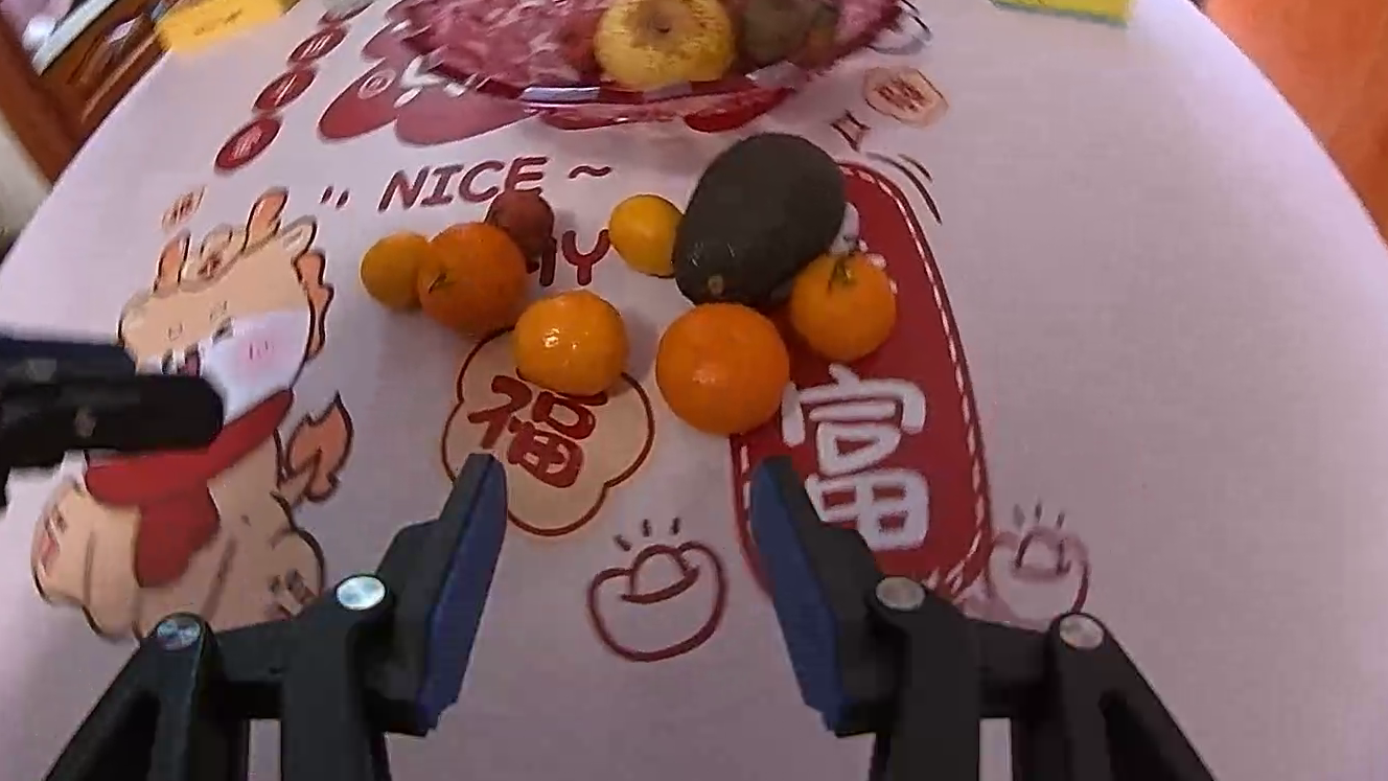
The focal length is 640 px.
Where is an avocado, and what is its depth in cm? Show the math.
Location: (767, 209)
Edge pixels: (701, 177), (803, 266)
Size in pixels = √((803 − 701)² + (266 − 177)²) = 135 px
True size ≈ 5.0 cm
Distance from the camera = focal length × true size / size in pixels = 640 × 5.0 / 135 = 23.7 cm
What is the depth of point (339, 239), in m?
0.314
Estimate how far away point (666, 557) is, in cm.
19.9
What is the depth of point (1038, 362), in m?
0.220
